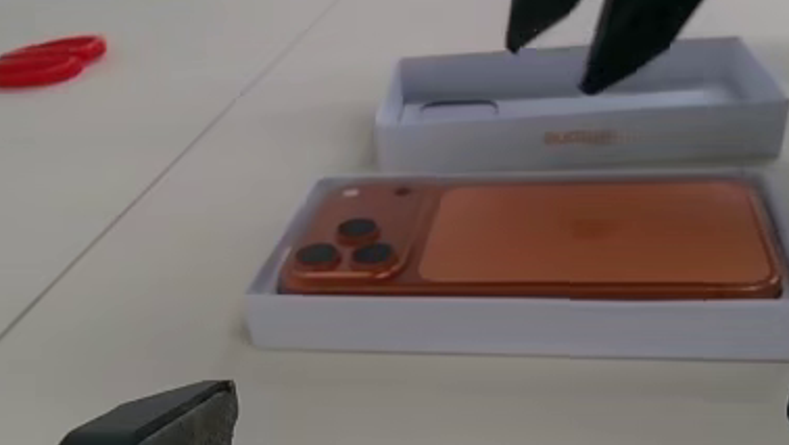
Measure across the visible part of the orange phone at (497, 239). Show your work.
Actual size ~ 15.6 cm
Endpoints: (297, 239), (773, 239)
Apparent size = 773 - 297 = 476 px
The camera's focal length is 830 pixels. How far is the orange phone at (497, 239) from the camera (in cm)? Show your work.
Depth = focal length * actual size / apparent size = 830 * 15.6 / 476 = 27.2 cm
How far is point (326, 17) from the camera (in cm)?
62.3
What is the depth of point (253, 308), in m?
0.26
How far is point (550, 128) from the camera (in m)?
0.36
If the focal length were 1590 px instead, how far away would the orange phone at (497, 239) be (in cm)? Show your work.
Depth = focal length * actual size / apparent size = 1590 * 15.6 / 476 = 52.1 cm
